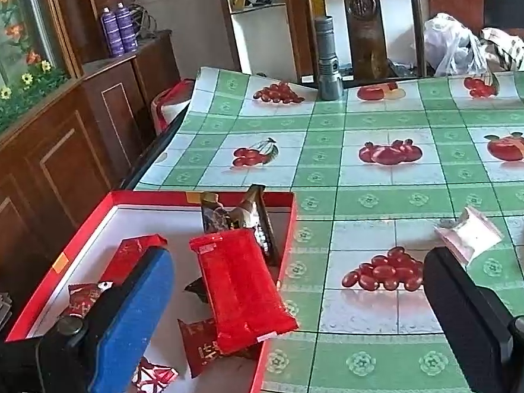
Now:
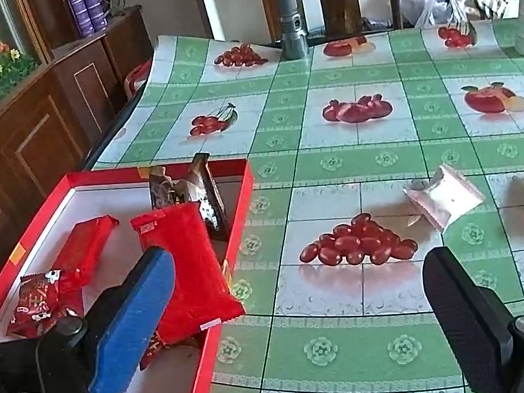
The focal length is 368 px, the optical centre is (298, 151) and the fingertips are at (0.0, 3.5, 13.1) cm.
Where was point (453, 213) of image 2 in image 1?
[476, 249]
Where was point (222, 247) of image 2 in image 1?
[274, 270]
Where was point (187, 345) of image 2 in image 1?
[239, 356]
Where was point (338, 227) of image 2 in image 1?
[376, 257]
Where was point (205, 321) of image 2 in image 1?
[261, 334]
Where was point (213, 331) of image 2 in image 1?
[267, 344]
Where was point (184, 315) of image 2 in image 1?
[240, 328]
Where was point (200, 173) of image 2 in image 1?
[255, 203]
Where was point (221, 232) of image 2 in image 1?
[271, 257]
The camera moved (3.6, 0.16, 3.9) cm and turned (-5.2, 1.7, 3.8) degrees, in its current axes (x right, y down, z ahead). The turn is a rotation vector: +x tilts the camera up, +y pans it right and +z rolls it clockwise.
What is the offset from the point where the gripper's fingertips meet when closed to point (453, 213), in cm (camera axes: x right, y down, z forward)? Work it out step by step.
In image 1: (476, 249)
Lens distortion: too large to triangulate
Estimated depth ≈ 28.4 cm
Right of the camera ≈ 12.9 cm
Down from the camera ≈ 5.2 cm
Offset = (right, down, depth) − fingertips = (12.9, 5.2, 28.4) − (0.0, 3.5, 13.1) = (12.9, 1.7, 15.3) cm
Would closing now pinch that exact spot? no
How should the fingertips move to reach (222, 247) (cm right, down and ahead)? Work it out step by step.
In image 1: (274, 270)
Lens distortion: small
Corrected for the turn = (274, 270) rotated by (5.2, -1.7, -3.8) degrees = (270, 236)
Disparity in x = 270 − 222 = 48 px
Pixels from centre = 270 − 298 = -28 px
Depth = (focal length × move right − pixels from centre × move ahead) / disparity = (368 × 3.6 − (-28) × 3.9) / 48 = (1324.8 − (-109.2)) / 48 = 1434 / 48 = 29.9 cm
Right of the camera ≈ -6.4 cm
Down from the camera ≈ 8.1 cm
Offset = (right, down, depth) − fingertips = (-6.4, 8.1, 29.9) − (0.0, 3.5, 13.1) = (-6.4, 4.6, 16.8) cm
Would closing now pinch that exact spot? no
